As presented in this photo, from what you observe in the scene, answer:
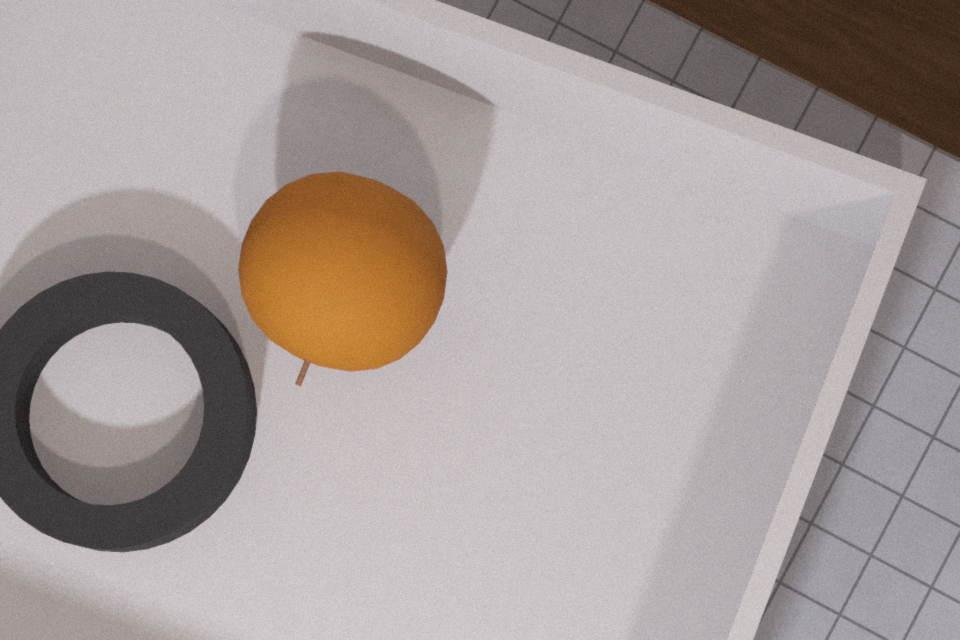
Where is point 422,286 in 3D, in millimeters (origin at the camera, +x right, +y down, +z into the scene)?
(-22, -13, 1041)

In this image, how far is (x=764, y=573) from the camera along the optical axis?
0.961 meters

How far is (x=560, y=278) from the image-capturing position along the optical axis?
3.608 feet

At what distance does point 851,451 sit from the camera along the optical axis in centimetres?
108.4

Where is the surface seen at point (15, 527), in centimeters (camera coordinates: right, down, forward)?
(-18.7, 8.4, 110.3)

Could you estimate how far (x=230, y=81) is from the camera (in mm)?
1122

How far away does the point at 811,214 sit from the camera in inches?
42.38

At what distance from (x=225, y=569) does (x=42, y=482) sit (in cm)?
8.1

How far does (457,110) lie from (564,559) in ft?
0.615

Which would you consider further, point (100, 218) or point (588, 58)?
point (100, 218)

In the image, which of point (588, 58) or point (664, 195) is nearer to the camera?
point (588, 58)

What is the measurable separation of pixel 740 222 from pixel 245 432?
0.705 ft

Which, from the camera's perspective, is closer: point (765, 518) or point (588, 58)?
point (588, 58)

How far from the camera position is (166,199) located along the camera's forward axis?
1.117 metres

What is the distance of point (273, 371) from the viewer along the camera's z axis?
3.621 feet

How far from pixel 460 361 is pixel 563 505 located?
0.234ft

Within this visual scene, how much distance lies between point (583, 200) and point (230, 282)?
147mm

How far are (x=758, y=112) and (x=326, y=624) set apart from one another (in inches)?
10.60

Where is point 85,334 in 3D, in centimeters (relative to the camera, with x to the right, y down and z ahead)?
(-16.0, 0.6, 111.2)

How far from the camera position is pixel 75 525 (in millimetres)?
1077

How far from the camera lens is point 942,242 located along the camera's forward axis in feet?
3.585
